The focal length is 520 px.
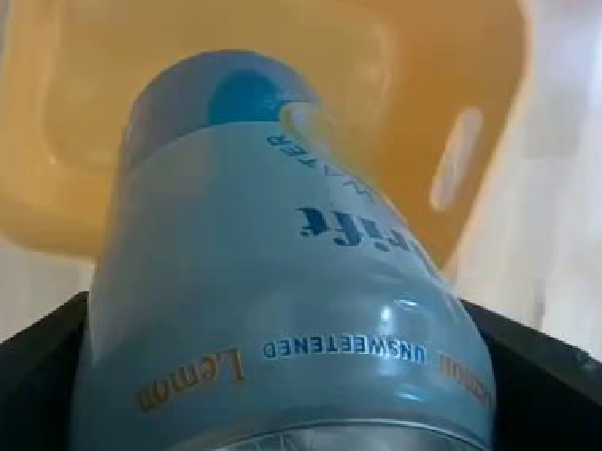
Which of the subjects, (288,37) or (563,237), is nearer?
(288,37)

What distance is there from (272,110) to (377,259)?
4.7 cm

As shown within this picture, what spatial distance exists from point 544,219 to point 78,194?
0.285 m

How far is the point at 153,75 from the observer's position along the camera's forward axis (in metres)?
0.235

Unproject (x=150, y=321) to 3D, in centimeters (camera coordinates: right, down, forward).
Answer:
(-2.1, 1.3, 7.0)

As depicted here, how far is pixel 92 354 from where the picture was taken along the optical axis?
0.072 meters

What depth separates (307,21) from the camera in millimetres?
252

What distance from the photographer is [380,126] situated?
0.933ft

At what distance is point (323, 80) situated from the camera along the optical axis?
0.870 ft

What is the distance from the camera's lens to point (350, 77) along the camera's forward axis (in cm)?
27.0

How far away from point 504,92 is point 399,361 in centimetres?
18.0

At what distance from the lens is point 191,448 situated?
60 millimetres

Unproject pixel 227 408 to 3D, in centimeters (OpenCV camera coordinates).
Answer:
(-0.9, 2.2, 6.1)

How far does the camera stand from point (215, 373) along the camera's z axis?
2.50 inches

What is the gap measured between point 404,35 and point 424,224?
9.1cm

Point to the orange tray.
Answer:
(196, 43)

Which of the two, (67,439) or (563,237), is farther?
(563,237)

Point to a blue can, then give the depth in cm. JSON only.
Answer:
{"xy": [294, 329], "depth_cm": 6.7}

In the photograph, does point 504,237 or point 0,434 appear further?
point 504,237
